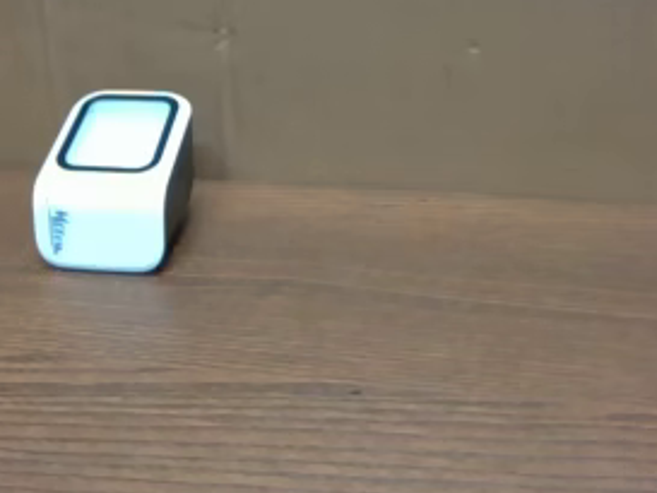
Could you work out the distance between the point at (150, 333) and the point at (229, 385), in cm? 7.1 centimeters
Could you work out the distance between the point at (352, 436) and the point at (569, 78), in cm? 34.4 centimeters
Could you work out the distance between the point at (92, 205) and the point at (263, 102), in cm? 18.9 centimeters
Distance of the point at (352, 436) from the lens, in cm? 38.1 centimeters
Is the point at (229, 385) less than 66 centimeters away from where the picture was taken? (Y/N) Y
